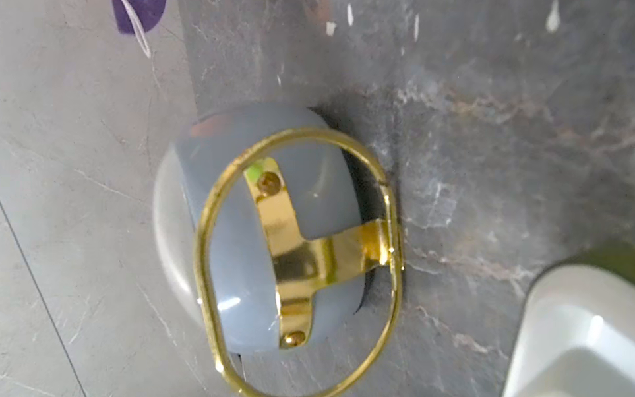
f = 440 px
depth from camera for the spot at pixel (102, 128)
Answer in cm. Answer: 46.9 cm
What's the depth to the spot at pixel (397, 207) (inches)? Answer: 5.4 in
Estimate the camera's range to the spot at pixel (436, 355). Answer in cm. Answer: 13.3 cm
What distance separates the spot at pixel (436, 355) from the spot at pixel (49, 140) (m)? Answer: 0.438 m
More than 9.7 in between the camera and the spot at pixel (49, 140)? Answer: yes
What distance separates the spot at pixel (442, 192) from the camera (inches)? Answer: 4.5 in
